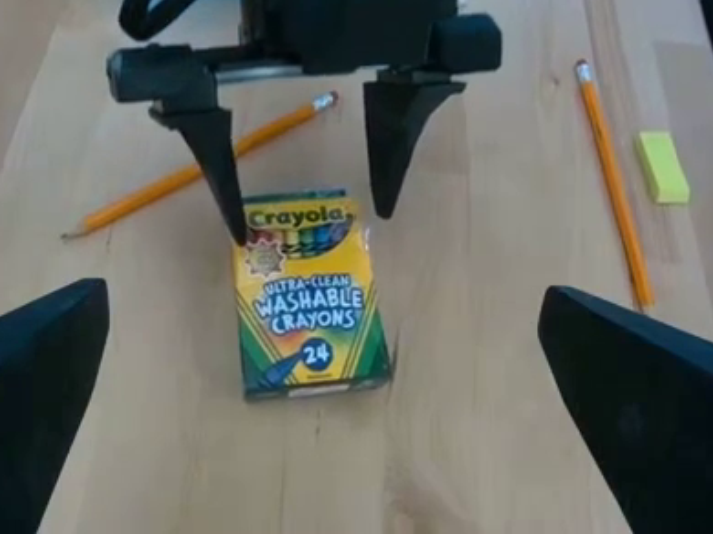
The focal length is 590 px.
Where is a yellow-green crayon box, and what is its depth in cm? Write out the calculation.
Location: (313, 344)
Opposite edges: (298, 192), (318, 392)
Apparent size = sqrt((318 - 298)**2 + (392 - 192)**2) = 201 px
Real size ~ 10.5 cm
Distance from the camera = focal length * real size / apparent size = 590 * 10.5 / 201 = 30.8 cm
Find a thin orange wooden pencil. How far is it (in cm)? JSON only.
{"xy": [280, 125], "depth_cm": 37.2}
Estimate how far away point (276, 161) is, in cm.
36.5
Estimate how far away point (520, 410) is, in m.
0.305
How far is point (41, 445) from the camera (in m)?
0.083
